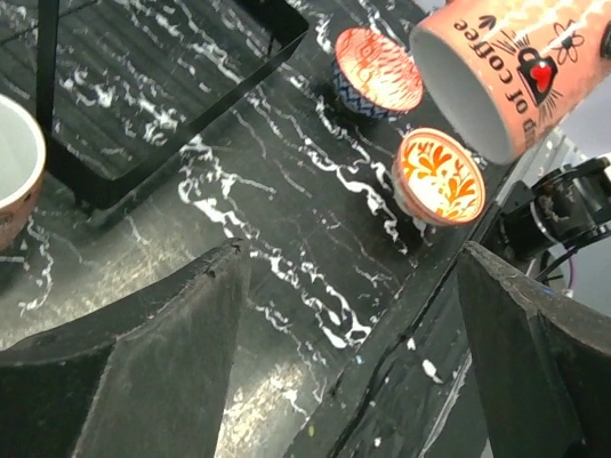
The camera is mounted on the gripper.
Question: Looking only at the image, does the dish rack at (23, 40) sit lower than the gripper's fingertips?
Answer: no

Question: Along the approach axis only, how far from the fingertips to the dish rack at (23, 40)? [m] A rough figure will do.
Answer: 0.28

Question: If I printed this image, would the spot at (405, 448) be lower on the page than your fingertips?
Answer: yes

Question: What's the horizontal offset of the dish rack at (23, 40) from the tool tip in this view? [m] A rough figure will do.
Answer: left 0.28

